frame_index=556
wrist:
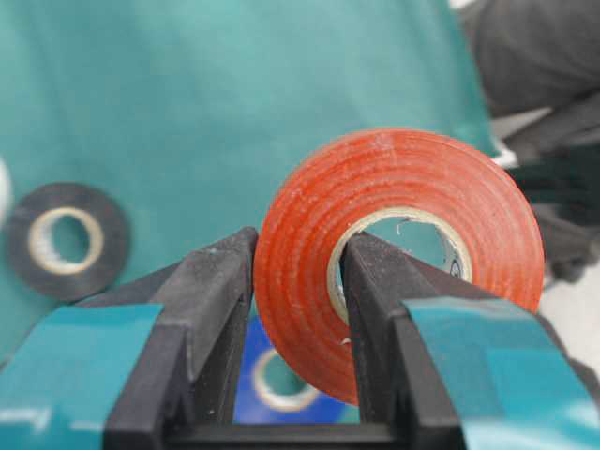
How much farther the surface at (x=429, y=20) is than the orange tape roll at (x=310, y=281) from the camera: 230mm.
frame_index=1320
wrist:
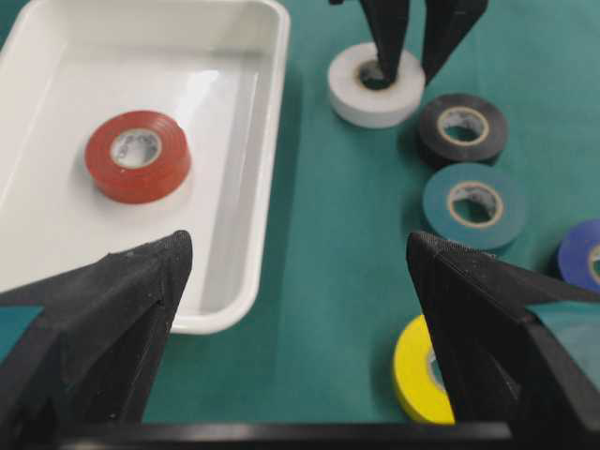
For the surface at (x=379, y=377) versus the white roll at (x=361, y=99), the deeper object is the white roll at (x=361, y=99).
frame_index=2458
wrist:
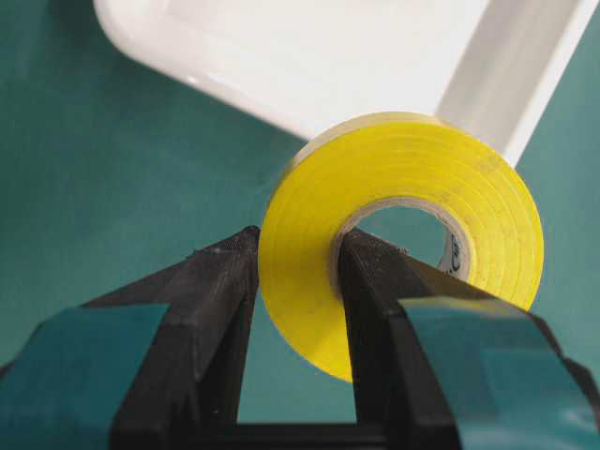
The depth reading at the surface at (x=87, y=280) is 343mm.
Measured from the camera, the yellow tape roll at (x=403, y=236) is 339mm away.
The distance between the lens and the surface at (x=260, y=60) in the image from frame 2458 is 321mm.
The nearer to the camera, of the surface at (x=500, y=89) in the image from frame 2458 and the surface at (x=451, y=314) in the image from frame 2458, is the surface at (x=451, y=314) in the image from frame 2458.
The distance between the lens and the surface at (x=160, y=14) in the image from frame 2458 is 315mm.
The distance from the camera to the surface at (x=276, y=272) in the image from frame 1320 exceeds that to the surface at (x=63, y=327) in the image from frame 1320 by 314mm.
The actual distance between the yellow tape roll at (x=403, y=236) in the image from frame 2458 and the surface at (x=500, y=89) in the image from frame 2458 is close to 94mm.
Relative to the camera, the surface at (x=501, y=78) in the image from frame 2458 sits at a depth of 315mm.
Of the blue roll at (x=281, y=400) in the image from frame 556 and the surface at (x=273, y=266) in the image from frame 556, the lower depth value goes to the surface at (x=273, y=266) in the image from frame 556.
